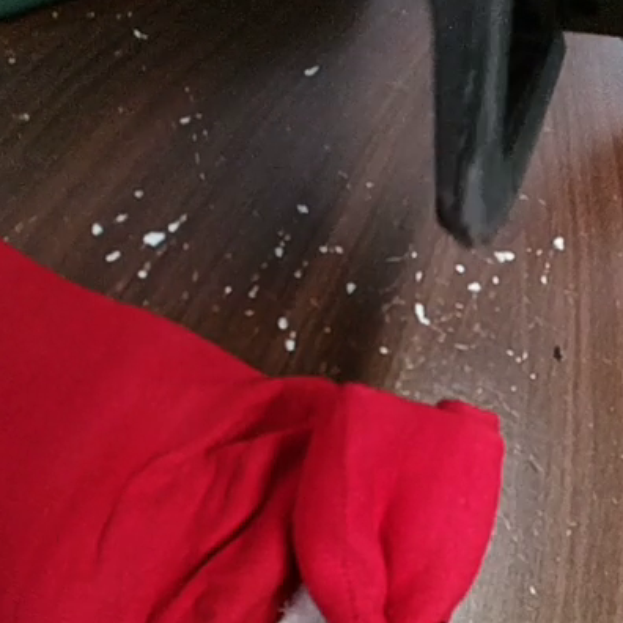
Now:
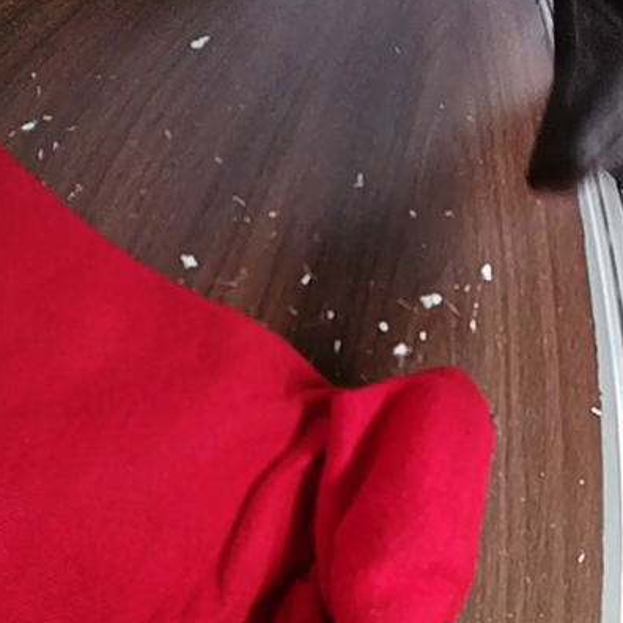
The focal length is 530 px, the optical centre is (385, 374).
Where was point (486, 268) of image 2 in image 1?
[559, 240]
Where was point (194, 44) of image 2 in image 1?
[307, 72]
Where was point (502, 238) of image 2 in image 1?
[576, 220]
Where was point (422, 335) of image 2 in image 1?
[495, 280]
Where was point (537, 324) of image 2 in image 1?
[609, 290]
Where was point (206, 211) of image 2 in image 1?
[318, 179]
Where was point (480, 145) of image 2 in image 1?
[556, 149]
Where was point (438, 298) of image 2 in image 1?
[510, 255]
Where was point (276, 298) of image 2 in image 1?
[370, 238]
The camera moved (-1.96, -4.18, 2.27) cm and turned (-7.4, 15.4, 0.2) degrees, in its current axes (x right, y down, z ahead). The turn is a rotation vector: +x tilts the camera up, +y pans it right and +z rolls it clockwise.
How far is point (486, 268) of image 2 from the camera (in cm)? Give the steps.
Same point in image 1: (559, 240)
Lens distortion: too large to triangulate
Depth by eye ≈ 17.2 cm
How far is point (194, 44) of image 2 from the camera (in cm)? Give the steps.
Same point in image 1: (307, 72)
Lens distortion: too large to triangulate
Depth by eye ≈ 12.5 cm
